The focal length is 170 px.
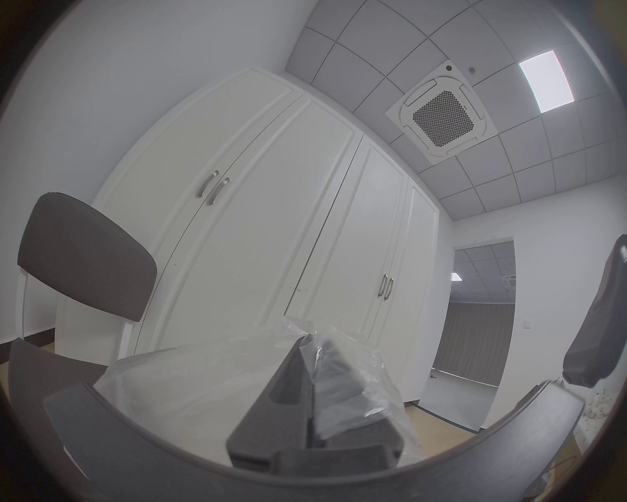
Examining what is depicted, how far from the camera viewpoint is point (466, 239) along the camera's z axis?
207.0 centimetres

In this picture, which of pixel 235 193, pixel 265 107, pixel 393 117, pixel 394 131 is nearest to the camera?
pixel 235 193

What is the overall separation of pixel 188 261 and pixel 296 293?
357mm

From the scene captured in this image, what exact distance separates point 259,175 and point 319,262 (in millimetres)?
379

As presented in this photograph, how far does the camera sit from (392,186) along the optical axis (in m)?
0.849

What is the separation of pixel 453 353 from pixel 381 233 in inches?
264.38

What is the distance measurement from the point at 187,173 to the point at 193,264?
30.3cm

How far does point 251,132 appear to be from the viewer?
0.560m

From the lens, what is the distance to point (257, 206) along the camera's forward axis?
1.785 feet

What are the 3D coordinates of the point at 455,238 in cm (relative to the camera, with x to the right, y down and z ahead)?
(235.8, -22.3, 227.5)

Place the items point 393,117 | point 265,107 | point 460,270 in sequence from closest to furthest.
point 265,107
point 393,117
point 460,270

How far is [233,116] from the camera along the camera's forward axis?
53.5 centimetres

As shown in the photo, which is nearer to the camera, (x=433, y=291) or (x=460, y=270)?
(x=433, y=291)

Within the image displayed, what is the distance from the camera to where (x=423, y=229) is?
0.929 m

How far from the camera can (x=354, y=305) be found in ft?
2.141

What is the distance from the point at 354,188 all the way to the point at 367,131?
64.34 inches

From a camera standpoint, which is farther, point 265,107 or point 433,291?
point 433,291

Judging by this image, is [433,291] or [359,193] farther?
[433,291]

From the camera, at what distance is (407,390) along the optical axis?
148.7cm

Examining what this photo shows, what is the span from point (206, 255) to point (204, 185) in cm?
22.4

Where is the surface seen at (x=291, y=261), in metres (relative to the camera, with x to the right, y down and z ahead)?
(-0.072, 0.035, 0.570)

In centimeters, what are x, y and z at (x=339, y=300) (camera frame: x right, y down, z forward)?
(10.0, 18.6, 62.7)

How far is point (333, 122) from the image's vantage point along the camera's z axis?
2.452ft
